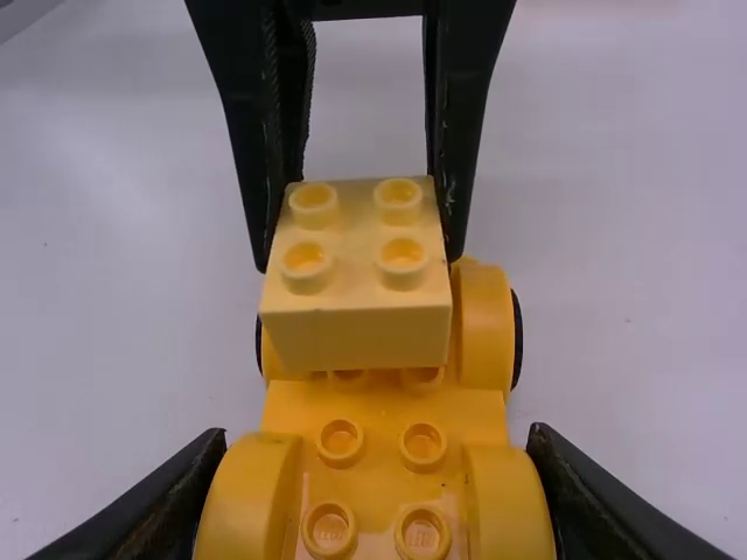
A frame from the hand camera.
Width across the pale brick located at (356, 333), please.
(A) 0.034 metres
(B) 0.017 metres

A

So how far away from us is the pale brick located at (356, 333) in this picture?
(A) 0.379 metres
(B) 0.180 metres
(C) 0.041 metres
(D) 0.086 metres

D

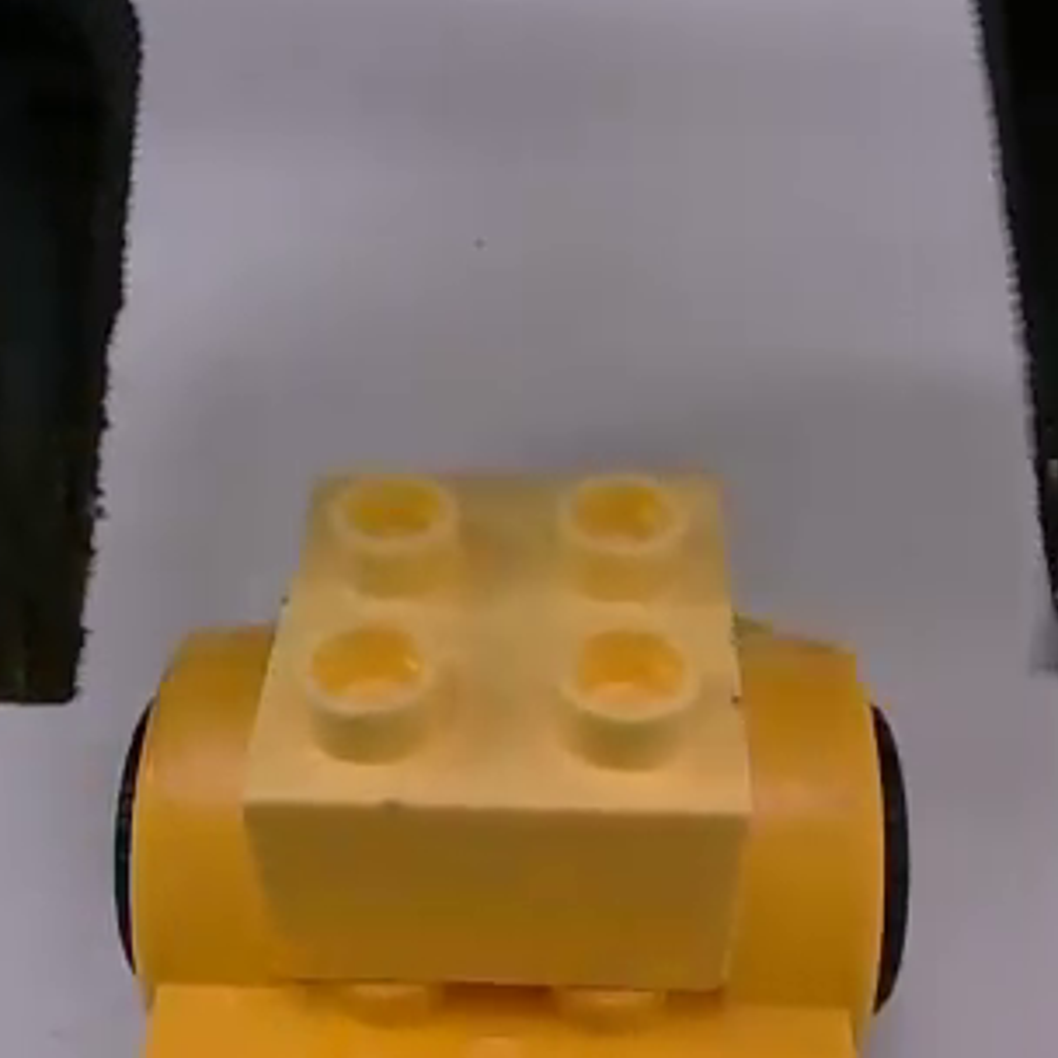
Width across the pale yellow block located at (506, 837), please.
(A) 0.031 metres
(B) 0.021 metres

A

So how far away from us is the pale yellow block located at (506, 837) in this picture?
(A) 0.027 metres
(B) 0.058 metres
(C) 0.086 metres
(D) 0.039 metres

C

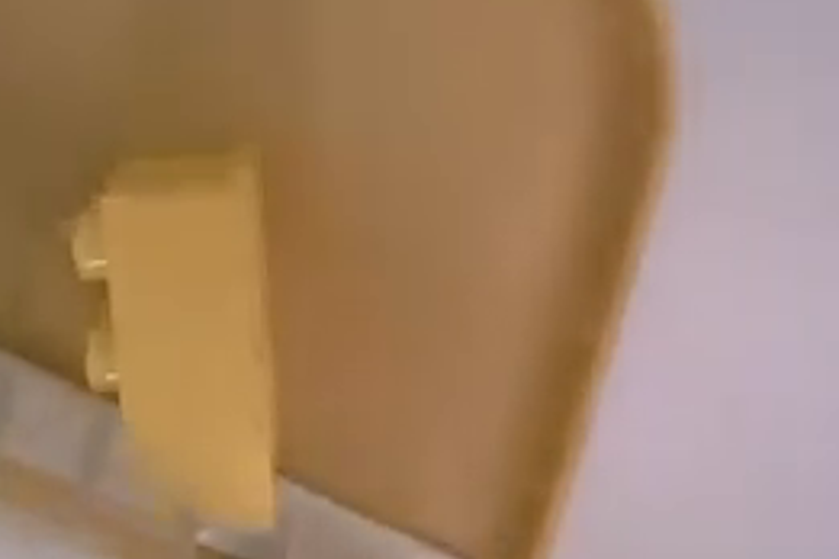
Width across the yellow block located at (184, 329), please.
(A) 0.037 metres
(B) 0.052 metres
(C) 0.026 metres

C

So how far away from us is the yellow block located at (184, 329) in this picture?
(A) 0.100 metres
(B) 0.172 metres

B

